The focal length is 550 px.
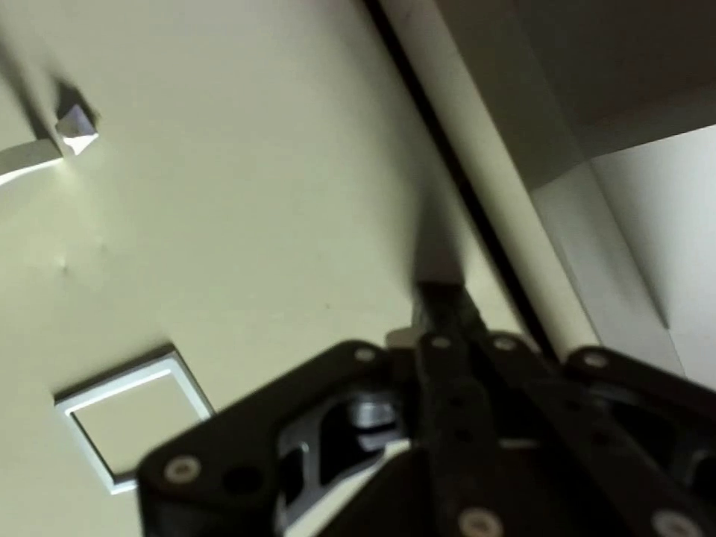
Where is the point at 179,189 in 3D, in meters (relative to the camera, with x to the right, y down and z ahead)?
(-0.064, -0.029, 0.194)

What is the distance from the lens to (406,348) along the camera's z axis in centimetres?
13.4

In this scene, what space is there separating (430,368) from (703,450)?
0.168 feet

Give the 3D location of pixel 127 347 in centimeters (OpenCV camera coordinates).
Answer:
(-9.8, 3.4, 22.9)

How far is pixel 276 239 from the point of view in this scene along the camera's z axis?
0.607 feet

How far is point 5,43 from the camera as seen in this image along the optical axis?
0.668 feet

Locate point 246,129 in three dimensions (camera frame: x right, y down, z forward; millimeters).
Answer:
(-37, -46, 178)

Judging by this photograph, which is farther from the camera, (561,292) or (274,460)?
(561,292)

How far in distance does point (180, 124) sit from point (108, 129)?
3.3cm

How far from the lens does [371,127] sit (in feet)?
0.54

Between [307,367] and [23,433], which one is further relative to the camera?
[23,433]

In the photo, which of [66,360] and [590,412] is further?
[66,360]

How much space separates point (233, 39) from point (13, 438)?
245mm

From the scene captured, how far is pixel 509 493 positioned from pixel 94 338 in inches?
8.27

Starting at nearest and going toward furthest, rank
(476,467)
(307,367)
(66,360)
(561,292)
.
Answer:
1. (476,467)
2. (307,367)
3. (561,292)
4. (66,360)

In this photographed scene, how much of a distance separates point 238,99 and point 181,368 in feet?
0.36

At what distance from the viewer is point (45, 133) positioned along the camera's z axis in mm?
209

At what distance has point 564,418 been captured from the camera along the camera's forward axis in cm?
9.5

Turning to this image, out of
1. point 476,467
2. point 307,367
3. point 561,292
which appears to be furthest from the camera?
point 561,292

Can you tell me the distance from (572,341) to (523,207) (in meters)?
0.05

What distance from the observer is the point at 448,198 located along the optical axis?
161mm

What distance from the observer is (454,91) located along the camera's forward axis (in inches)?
6.16

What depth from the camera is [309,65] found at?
0.539ft
